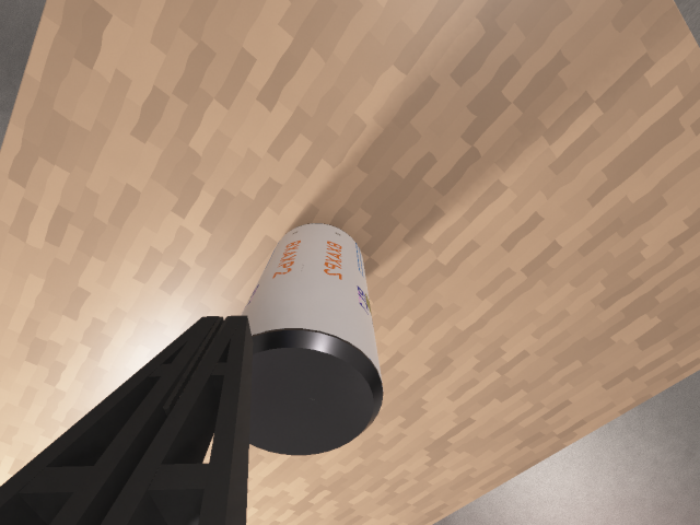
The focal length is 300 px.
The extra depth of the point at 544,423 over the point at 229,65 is 14.3 cm.
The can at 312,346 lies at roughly 9.9 cm from the camera.
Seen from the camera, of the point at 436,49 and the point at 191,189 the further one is the point at 191,189.
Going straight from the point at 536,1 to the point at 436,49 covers 5.5 cm.
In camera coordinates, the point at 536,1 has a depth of 15.6 cm.
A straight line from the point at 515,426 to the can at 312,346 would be 31.4 cm long.
